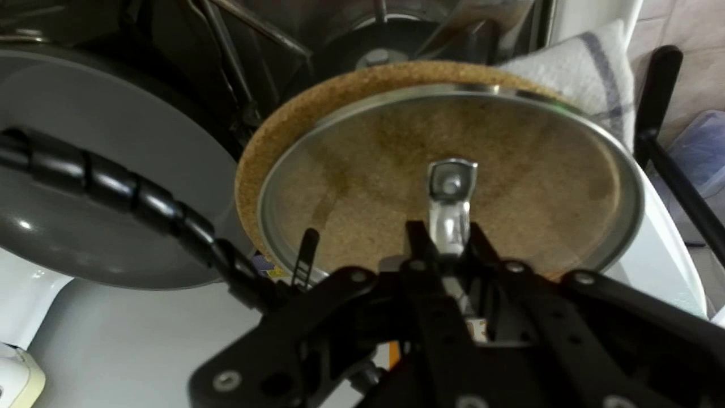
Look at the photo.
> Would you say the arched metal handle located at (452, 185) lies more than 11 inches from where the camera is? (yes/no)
no
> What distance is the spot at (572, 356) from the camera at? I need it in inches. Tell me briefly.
Depth: 3.2 inches.
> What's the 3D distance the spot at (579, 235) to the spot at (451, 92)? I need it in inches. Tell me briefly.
roughly 4.3 inches
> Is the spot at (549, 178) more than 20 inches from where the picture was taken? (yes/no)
no
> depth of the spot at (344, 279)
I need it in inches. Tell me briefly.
4.7 inches from the camera.
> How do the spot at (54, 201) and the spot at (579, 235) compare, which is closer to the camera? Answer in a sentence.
I'd say the spot at (579, 235).
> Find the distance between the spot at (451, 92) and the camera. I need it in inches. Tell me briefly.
Roughly 5.5 inches from the viewpoint.
